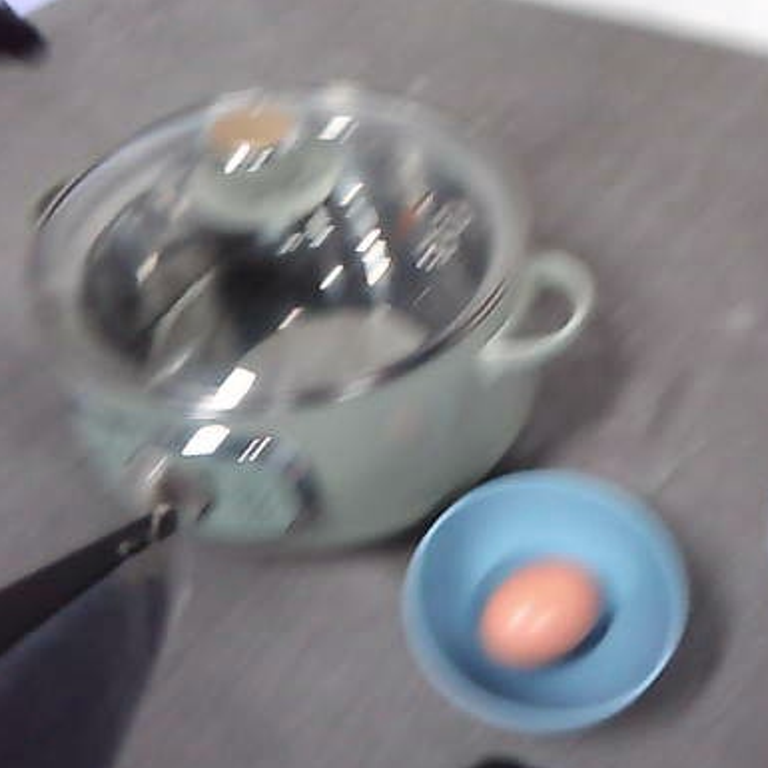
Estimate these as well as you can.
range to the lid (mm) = 533
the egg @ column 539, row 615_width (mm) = 58
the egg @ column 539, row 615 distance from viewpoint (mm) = 403
